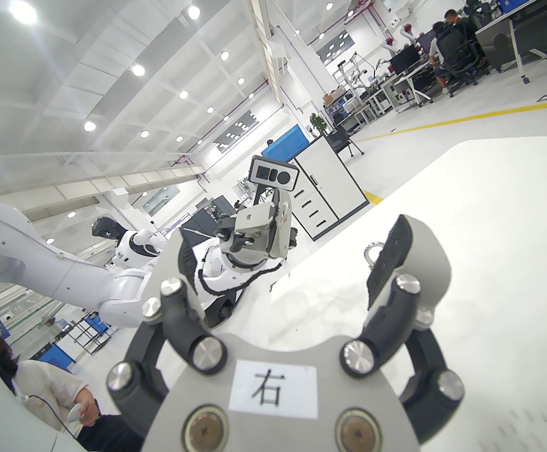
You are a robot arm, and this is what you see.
more remote of the point at column 342, row 189 and the point at column 162, row 184 ... point at column 162, row 184
camera depth of the point at column 413, row 202 (metres) ... 0.44
the point at column 111, row 25 or the point at column 331, row 19 in front ... point at column 111, row 25
the point at column 111, row 25 to the point at column 413, row 202 dist (metres) ... 4.54
